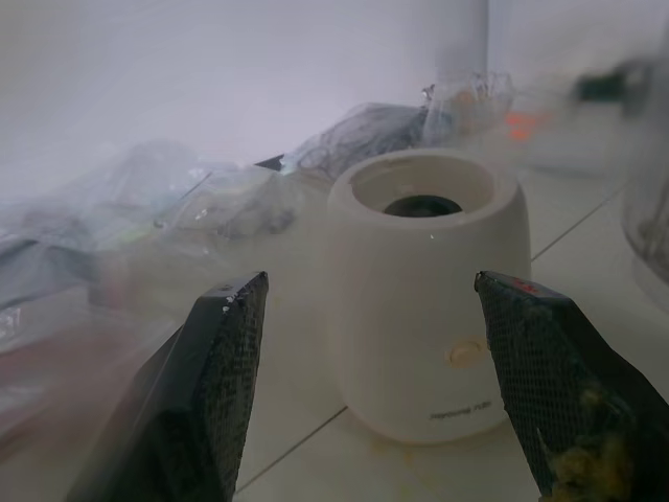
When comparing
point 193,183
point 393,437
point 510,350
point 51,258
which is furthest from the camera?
point 193,183

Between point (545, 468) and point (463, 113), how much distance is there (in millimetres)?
566

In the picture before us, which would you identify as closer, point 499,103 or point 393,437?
point 393,437

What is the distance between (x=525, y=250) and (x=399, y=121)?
446mm

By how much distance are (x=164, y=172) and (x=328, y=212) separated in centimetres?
34.6

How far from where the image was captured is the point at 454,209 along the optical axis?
0.803 ft

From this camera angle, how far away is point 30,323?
1.030 feet

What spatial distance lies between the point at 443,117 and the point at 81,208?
45.4 cm

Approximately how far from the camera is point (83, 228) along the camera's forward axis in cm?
41.2

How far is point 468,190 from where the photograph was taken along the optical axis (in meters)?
0.25

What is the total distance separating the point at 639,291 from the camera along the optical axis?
1.130 feet

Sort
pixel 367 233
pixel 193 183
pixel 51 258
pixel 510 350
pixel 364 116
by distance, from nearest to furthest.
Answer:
pixel 510 350 → pixel 367 233 → pixel 51 258 → pixel 193 183 → pixel 364 116

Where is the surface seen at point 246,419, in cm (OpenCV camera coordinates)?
(-1.6, 3.3, 8.1)

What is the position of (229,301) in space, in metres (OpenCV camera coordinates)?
(-0.019, 0.009, 0.077)

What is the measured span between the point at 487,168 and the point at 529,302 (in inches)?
7.11

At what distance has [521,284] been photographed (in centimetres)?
9.0

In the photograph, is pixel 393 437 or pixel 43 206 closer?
pixel 393 437

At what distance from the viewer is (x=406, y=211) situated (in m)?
0.24

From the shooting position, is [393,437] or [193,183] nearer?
[393,437]

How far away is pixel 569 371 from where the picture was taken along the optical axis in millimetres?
65

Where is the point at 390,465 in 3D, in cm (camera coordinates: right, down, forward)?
(3.6, 12.6, 24.5)

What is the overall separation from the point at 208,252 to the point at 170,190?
0.336 ft

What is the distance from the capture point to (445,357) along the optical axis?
217 millimetres
